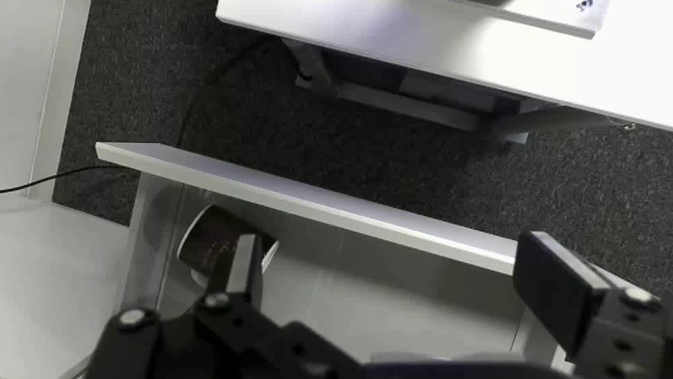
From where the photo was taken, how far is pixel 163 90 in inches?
52.47

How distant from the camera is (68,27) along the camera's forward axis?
1252 mm

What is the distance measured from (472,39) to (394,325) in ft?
1.210

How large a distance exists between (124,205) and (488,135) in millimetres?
1053

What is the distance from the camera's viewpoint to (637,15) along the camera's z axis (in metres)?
0.539

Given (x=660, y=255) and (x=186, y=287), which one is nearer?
(x=186, y=287)

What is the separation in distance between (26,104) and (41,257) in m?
0.483

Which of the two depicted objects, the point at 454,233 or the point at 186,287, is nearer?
the point at 454,233

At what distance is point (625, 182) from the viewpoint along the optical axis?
129.5 cm

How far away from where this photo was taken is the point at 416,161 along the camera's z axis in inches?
51.75

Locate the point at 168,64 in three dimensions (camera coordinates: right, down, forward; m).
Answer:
(-0.490, -0.366, 1.325)

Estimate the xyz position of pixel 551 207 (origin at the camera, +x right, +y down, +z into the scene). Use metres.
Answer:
(0.574, 0.050, 1.310)

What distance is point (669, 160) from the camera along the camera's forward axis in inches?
50.64

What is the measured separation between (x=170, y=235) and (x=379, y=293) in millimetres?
299

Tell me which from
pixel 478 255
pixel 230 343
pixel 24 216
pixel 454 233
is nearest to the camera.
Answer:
pixel 230 343

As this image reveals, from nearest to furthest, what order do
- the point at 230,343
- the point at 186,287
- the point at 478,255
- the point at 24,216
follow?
the point at 230,343
the point at 478,255
the point at 186,287
the point at 24,216

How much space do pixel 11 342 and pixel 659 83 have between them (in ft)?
2.809

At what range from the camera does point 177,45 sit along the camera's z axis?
1.319 meters

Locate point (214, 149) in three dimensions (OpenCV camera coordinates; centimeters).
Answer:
(-35.9, -11.8, 134.1)

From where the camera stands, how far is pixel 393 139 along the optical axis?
4.305 feet

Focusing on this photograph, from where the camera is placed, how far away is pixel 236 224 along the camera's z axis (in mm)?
573

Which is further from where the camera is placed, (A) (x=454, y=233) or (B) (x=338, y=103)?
(B) (x=338, y=103)

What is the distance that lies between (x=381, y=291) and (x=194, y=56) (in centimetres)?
98.9
